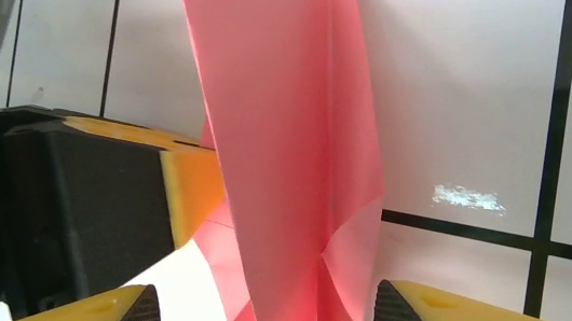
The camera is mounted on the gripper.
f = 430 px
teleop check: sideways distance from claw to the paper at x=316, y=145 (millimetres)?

18 mm right.

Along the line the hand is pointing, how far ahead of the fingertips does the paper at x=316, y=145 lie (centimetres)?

6.6 cm.

